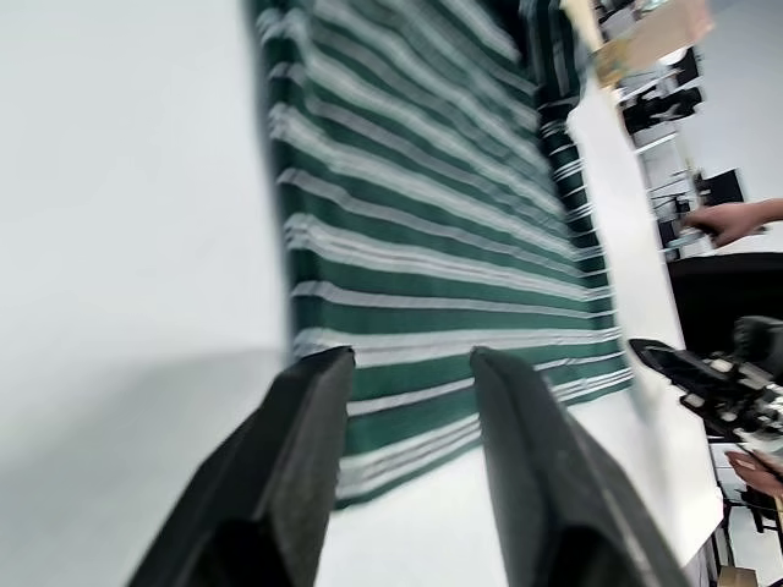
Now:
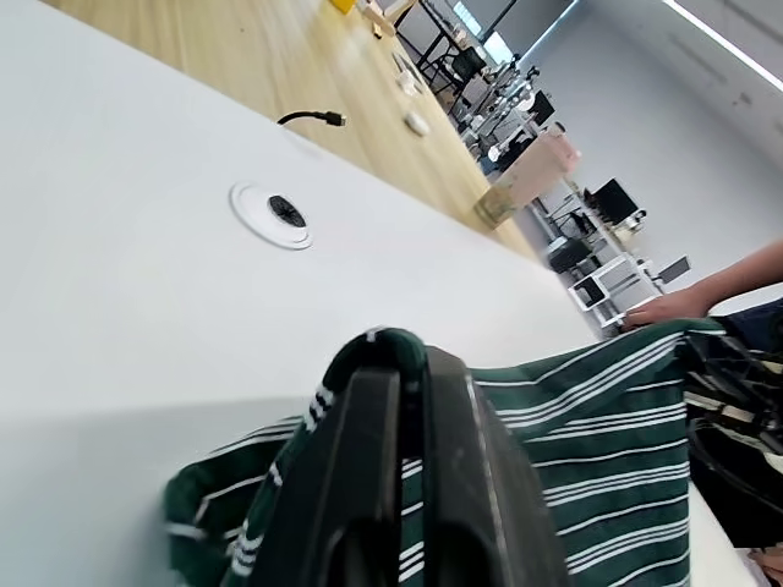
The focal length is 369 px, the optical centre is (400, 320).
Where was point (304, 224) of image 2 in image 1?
out of view
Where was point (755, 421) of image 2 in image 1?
moved
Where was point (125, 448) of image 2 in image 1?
out of view
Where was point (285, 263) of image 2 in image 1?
out of view
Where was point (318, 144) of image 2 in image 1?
out of view
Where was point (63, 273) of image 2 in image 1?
out of view
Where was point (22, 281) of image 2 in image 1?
out of view
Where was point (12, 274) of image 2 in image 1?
out of view
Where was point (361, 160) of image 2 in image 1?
out of view
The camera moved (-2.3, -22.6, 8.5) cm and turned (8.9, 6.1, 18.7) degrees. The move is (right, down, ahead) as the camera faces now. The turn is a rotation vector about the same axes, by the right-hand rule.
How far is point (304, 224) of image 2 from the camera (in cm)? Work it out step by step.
In image 1: out of view, so can't triangulate
Estimated depth ≈ 27.3 cm
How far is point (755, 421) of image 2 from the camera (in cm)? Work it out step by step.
In image 1: it moved, so can't triangulate
Estimated depth ≈ 21.9 cm
